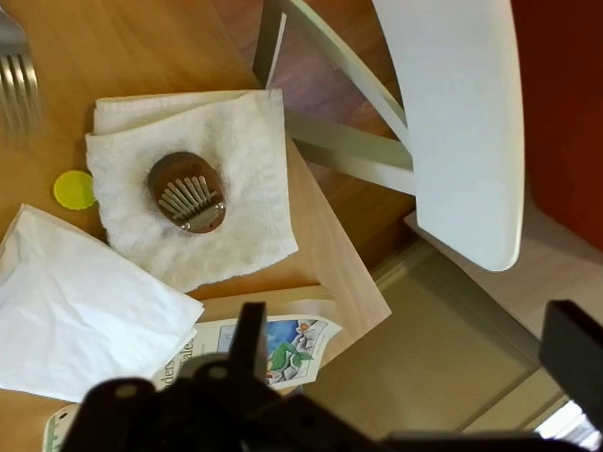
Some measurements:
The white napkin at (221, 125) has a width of 15.3 cm.
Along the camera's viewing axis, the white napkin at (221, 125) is 40.4 cm out.
